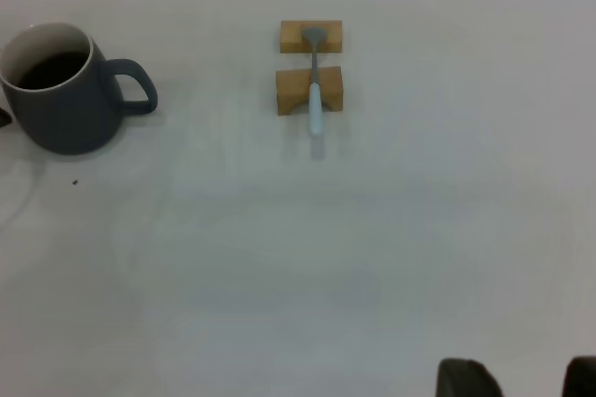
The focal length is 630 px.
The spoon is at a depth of 62.2 centimetres.
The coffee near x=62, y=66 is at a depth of 58.3 centimetres.
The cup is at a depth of 53.9 centimetres.
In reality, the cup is 9.0 centimetres wide.
